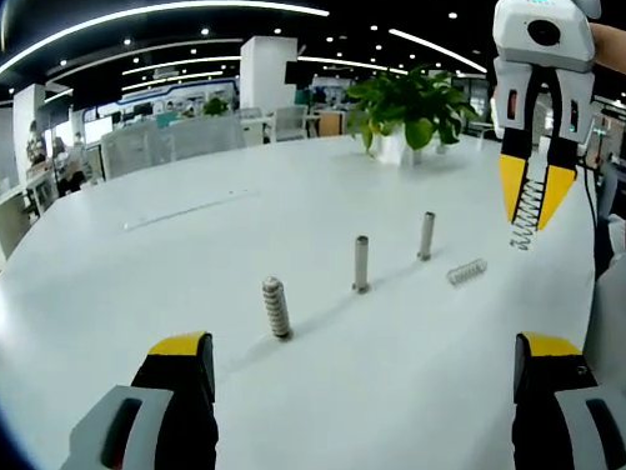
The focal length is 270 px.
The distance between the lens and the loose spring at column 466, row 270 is 25 cm.
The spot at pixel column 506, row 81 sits 13 cm from the camera.
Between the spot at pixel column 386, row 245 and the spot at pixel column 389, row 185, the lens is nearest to the spot at pixel column 386, row 245.
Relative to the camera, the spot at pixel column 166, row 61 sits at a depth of 453 cm.
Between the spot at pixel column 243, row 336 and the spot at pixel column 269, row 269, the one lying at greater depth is the spot at pixel column 269, row 269.
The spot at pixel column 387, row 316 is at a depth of 22 cm.
